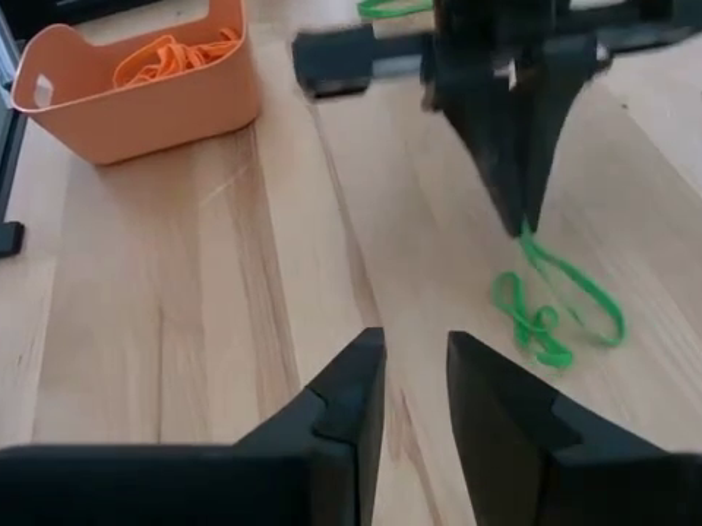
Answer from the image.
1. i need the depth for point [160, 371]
25.3 cm
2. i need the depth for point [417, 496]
19.9 cm
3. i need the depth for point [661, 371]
20.6 cm
